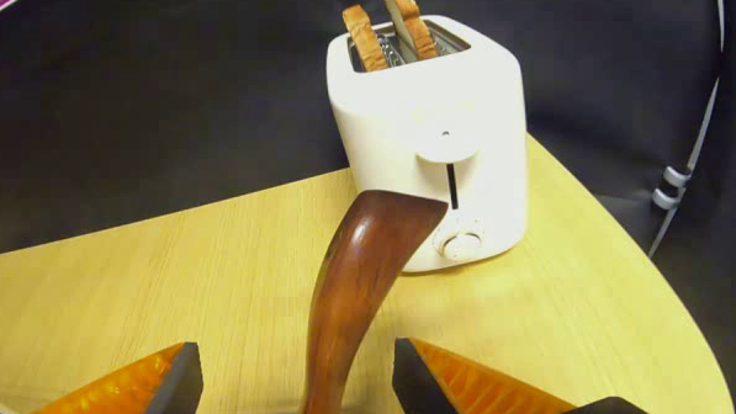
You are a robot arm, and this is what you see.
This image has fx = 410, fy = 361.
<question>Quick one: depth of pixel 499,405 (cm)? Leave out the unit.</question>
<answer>9.7</answer>
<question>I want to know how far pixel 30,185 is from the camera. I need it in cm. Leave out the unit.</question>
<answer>36.0</answer>
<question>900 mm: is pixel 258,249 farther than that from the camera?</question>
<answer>No</answer>
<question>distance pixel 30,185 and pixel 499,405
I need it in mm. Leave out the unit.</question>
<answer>531</answer>
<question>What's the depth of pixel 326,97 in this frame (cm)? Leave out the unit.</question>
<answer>39.8</answer>
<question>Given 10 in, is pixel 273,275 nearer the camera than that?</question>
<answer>No</answer>
